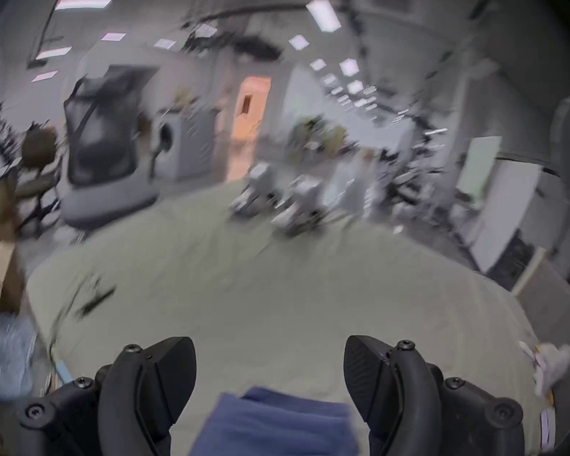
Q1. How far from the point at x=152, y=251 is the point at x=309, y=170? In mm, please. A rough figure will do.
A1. Roughly 4338 mm.

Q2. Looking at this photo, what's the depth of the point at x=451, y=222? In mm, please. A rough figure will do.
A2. Roughly 3863 mm.

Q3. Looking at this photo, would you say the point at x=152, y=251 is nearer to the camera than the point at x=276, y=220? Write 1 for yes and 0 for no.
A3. 1

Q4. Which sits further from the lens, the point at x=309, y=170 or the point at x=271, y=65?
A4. The point at x=271, y=65.

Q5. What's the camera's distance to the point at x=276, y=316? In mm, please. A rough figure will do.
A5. Roughly 402 mm.

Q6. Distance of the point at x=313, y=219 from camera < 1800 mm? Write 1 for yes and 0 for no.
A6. 1

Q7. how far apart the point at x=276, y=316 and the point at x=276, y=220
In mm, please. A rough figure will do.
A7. Roughly 345 mm.

